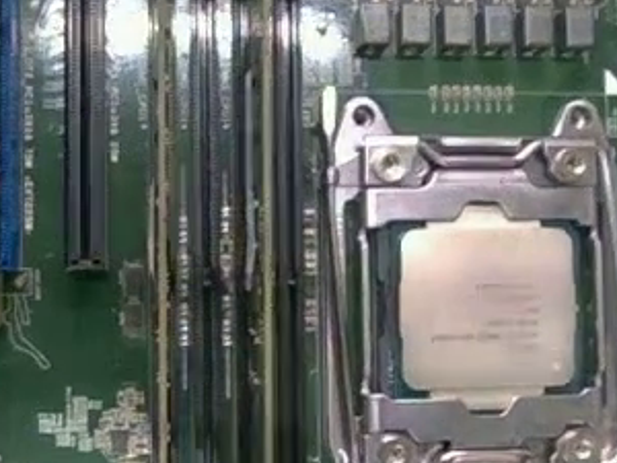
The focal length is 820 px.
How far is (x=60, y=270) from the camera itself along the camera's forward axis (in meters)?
0.190

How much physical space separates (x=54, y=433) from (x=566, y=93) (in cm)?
15.2

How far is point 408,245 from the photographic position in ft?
0.648

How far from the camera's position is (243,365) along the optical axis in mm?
195

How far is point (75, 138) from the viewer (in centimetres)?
18.9

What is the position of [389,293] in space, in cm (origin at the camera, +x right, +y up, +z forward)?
(1.9, -1.5, 19.8)

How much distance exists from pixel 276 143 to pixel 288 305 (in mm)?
39

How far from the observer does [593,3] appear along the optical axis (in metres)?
0.214

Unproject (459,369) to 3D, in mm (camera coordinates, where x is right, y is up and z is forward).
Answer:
(36, -33, 198)

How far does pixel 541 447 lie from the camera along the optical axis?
0.203 metres

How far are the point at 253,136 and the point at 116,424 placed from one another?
0.077 meters

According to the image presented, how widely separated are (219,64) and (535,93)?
80 millimetres

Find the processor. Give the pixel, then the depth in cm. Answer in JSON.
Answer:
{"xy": [488, 307], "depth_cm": 19.9}

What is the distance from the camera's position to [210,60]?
0.195m

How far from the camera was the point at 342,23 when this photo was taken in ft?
0.667
